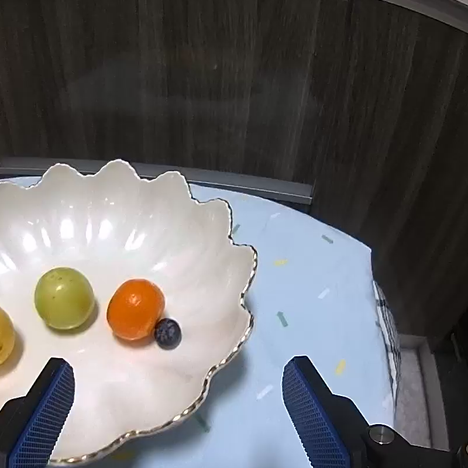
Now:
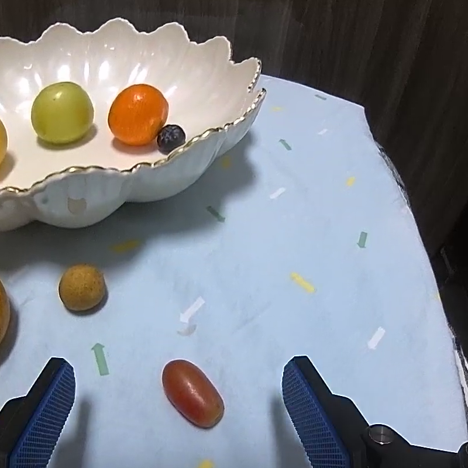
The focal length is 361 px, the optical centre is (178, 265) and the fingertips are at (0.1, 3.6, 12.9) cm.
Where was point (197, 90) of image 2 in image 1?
[194, 268]
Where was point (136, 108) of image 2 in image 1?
[132, 310]
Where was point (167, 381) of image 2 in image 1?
out of view
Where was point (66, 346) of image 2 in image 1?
out of view
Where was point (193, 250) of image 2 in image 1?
[179, 464]
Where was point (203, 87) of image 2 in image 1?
[200, 265]
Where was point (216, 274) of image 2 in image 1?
out of view
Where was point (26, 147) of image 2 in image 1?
[33, 327]
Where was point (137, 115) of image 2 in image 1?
[134, 317]
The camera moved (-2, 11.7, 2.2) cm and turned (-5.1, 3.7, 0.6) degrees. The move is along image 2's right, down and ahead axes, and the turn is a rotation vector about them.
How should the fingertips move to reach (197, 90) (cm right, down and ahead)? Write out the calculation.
In image 1: (194, 268)
Lens distortion: too large to triangulate
Estimated depth ≈ 27.5 cm
Right of the camera ≈ 1.6 cm
Down from the camera ≈ -14.5 cm
Offset = (right, down, depth) − fingertips = (1.6, -14.5, 27.5) − (0.1, 3.6, 12.9) = (1.5, -18.1, 14.6) cm
Between the fingers? no
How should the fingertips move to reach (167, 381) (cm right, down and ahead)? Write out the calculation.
In image 1: out of view, so can't triangulate
Estimated depth ≈ 14.0 cm
Right of the camera ≈ -0.4 cm
Down from the camera ≈ 4.7 cm
Offset = (right, down, depth) − fingertips = (-0.4, 4.7, 14.0) − (0.1, 3.6, 12.9) = (-0.5, 1.1, 1.1) cm
Between the fingers? maybe
